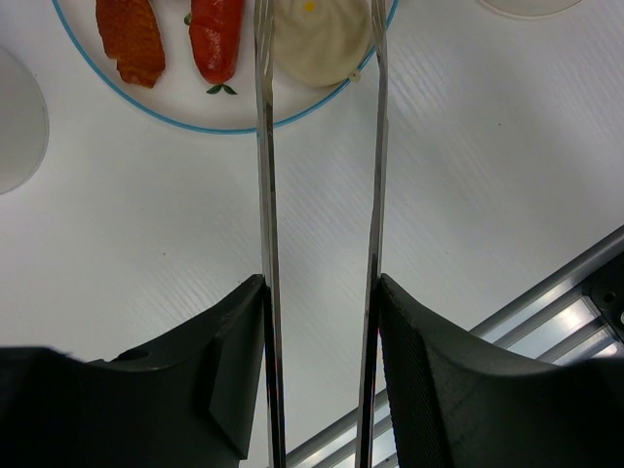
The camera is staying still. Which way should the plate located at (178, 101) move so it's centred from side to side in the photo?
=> right
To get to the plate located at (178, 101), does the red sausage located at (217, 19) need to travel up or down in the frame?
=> down
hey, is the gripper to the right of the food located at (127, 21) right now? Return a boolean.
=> true
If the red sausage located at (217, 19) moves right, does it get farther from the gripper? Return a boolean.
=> false
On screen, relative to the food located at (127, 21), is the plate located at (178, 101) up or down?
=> down
